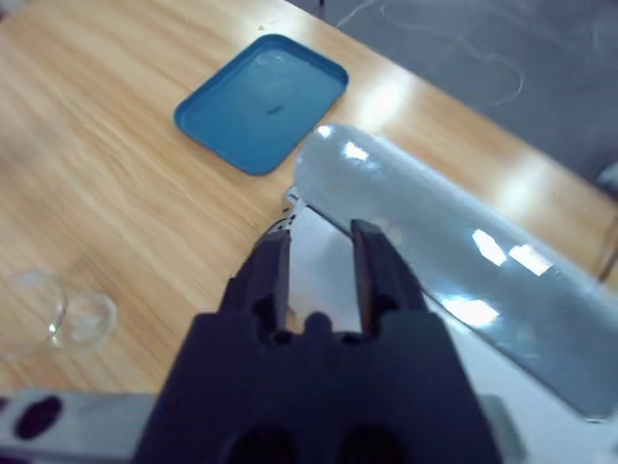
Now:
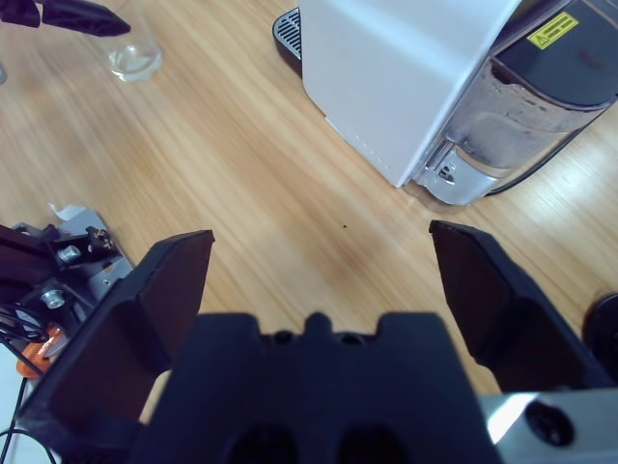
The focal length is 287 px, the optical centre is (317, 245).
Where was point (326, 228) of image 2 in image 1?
out of view
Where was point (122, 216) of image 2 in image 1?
out of view
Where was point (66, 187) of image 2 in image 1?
out of view
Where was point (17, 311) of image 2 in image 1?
out of view
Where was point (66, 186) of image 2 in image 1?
out of view
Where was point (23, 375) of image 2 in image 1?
out of view
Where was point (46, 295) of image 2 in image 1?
out of view
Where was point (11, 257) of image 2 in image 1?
out of view
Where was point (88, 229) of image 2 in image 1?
out of view
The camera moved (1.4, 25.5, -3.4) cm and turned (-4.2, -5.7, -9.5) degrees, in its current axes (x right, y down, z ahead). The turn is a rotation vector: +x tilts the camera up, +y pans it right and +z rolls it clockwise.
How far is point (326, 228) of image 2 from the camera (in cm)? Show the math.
In image 1: out of view, so can't triangulate
Depth by eye ≈ 31.0 cm
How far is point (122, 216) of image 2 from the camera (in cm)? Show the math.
In image 1: out of view, so can't triangulate
Depth by eye ≈ 30.8 cm
